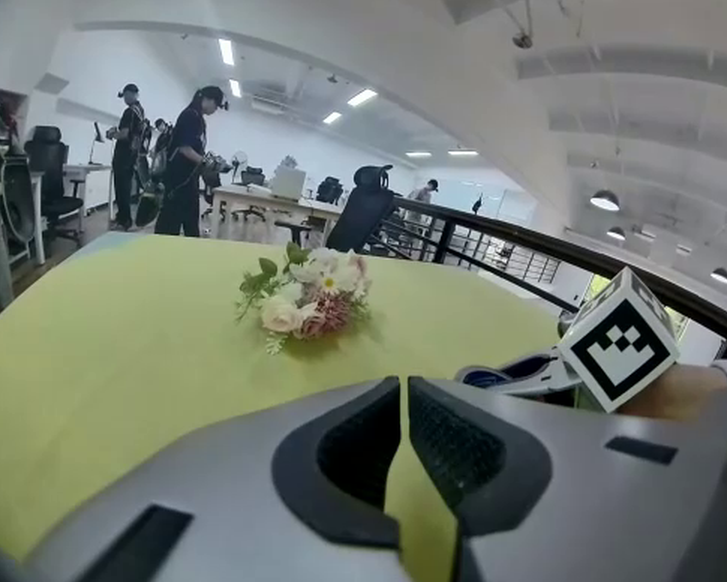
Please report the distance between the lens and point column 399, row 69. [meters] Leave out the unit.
1.77
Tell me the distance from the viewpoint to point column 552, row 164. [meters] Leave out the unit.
3.38
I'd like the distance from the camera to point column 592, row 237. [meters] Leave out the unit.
3.76
